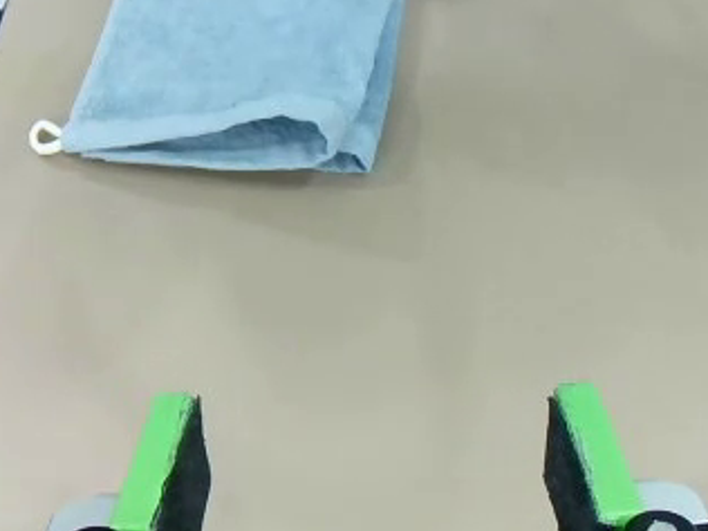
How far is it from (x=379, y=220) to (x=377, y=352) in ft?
0.236

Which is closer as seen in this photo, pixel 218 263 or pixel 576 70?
pixel 218 263

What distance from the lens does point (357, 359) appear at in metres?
0.399

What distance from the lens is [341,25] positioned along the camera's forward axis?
1.568 ft

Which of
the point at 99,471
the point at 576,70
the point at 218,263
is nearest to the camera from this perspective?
the point at 99,471

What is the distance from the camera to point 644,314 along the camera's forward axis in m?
0.397

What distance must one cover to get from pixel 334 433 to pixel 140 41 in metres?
0.272

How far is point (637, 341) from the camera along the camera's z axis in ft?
1.286

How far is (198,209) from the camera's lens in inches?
17.23

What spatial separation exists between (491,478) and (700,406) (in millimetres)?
111

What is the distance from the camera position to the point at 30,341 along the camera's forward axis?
16.29 inches

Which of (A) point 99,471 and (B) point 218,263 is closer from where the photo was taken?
(A) point 99,471

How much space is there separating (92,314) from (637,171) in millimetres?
305

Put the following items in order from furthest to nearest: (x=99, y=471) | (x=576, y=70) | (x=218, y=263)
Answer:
1. (x=576, y=70)
2. (x=218, y=263)
3. (x=99, y=471)

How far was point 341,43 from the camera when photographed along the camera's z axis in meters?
0.471

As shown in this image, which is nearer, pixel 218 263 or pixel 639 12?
pixel 218 263

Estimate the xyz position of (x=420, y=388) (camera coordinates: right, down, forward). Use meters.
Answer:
(0.032, 0.060, 0.391)

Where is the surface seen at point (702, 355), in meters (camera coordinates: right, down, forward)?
(0.176, 0.048, 0.386)

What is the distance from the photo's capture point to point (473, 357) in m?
0.395

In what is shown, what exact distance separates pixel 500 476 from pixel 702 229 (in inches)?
6.78

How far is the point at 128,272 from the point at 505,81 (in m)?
0.237

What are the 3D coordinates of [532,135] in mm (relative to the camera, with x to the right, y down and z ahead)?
(99, -72, 441)

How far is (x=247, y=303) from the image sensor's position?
41.4 cm
